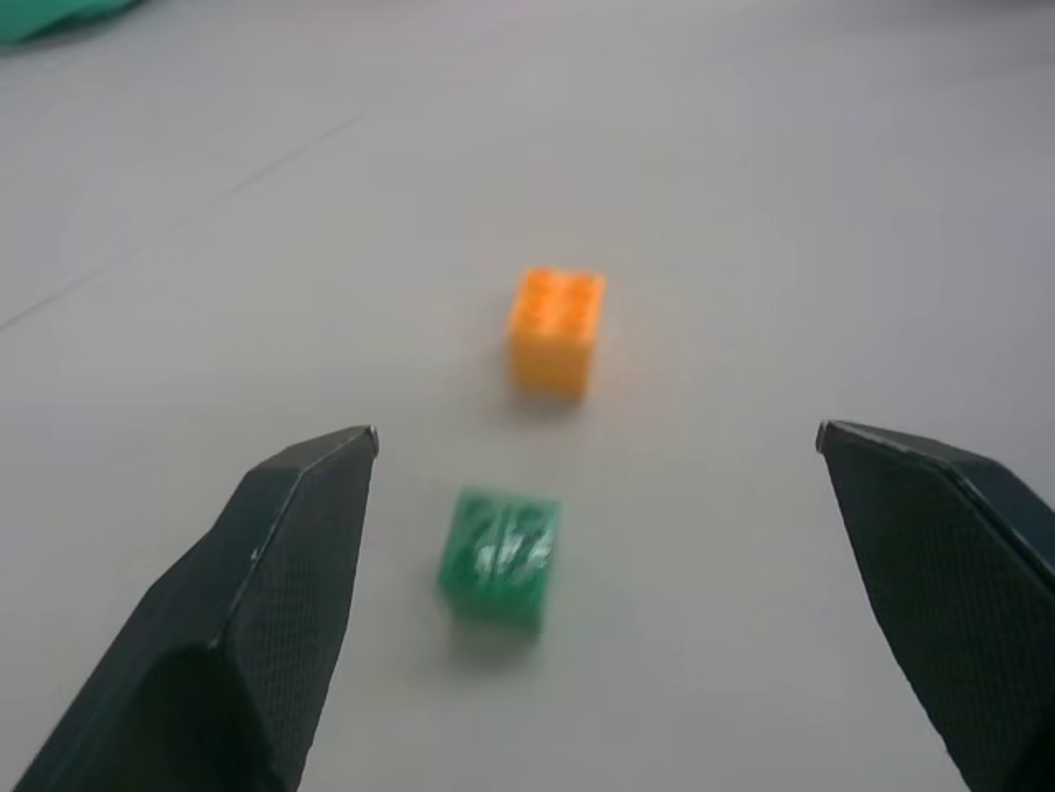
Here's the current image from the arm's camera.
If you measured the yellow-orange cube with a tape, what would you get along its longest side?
1.9 in
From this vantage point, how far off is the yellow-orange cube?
9.0 in
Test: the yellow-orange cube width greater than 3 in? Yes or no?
no
